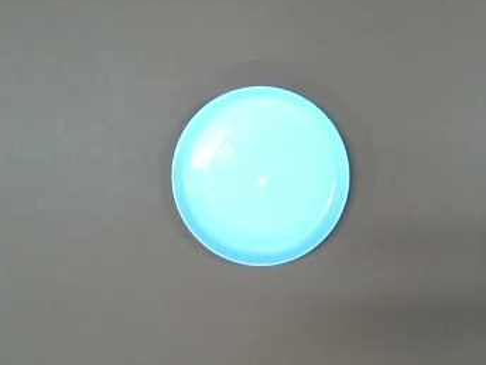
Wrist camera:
The estimated depth of the light blue plate from the camera is 23 inches.
The light blue plate measures 7 inches across.
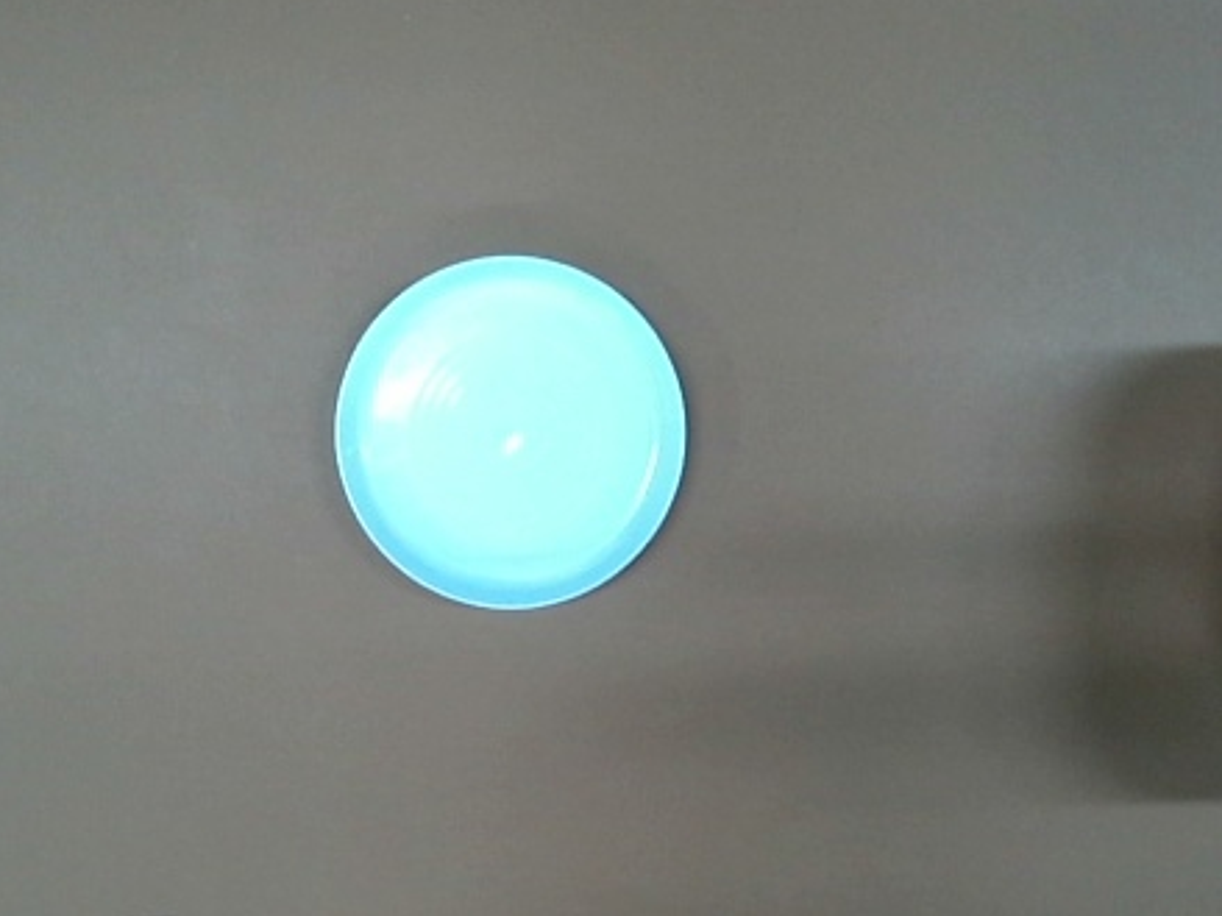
The estimated depth of the light blue plate from the camera is 23 inches.
